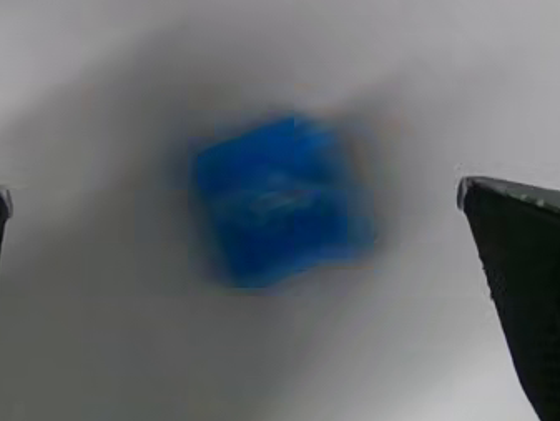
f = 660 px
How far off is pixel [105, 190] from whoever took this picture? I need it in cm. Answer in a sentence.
Looking through the camera, pixel [105, 190] is about 13.6 cm away.
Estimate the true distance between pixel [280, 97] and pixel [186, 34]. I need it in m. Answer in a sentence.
Going straight from pixel [280, 97] to pixel [186, 34] covers 0.026 m.
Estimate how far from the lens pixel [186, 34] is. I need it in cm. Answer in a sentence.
From where the picture was taken, pixel [186, 34] is about 14.6 cm away.
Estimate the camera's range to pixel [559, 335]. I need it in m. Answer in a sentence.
The z-distance from the camera to pixel [559, 335] is 0.085 m.
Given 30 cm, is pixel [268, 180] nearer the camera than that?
yes
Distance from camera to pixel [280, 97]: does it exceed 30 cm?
no
